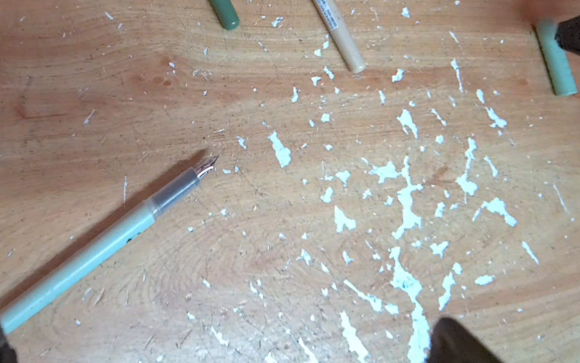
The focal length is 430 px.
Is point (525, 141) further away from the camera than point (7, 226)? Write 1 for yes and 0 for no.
1
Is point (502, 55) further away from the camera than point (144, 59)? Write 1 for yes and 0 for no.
1
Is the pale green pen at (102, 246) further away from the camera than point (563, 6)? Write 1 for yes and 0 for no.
0
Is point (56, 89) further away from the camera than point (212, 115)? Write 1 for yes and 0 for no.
0
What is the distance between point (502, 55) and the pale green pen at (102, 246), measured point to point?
31.2cm
